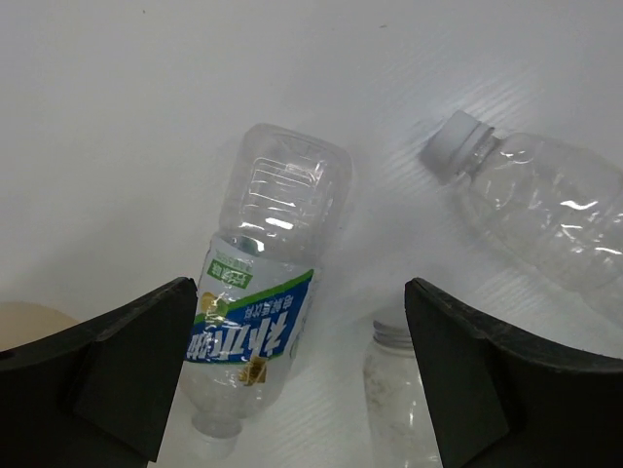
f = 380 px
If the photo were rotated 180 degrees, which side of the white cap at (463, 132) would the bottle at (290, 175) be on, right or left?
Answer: Right.
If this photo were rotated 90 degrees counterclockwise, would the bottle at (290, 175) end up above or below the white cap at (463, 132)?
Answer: Below.
